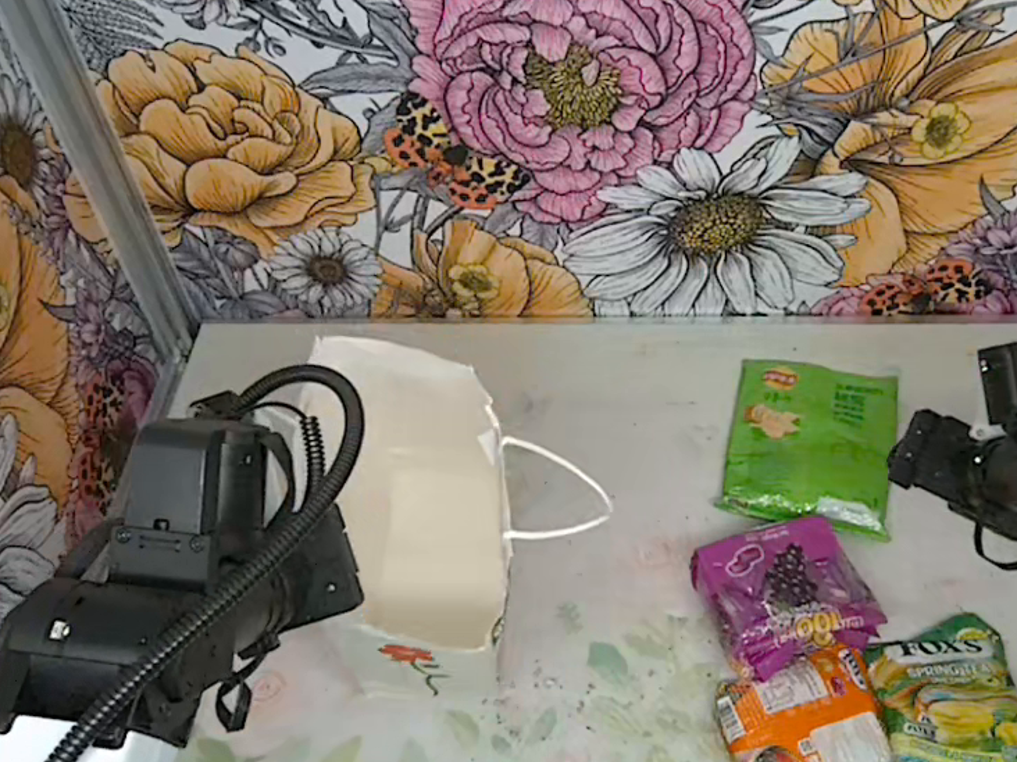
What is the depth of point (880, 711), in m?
0.907
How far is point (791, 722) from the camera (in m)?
0.894
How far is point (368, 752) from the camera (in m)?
0.902
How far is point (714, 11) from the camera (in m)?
0.982
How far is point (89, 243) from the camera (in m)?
1.077
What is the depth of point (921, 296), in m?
1.258
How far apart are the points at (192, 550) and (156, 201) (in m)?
0.761
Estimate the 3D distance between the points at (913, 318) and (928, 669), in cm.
50.7
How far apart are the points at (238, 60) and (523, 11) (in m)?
0.275
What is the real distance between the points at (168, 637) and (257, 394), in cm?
19.6
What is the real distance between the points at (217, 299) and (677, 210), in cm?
55.2
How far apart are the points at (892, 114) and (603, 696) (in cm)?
63.6
